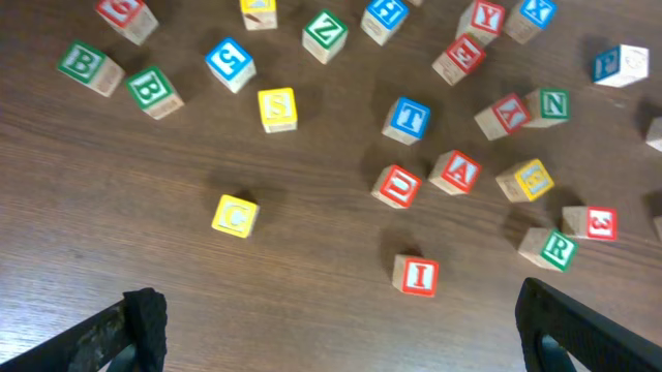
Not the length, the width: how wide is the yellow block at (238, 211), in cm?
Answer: 3.3 cm
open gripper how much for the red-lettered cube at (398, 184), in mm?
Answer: 35 mm
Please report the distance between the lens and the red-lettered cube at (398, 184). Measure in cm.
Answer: 29.9 cm
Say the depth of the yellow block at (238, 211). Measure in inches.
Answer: 11.1 in
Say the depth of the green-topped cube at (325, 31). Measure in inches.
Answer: 11.9 in
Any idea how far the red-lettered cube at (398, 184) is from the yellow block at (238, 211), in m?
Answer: 0.141 m
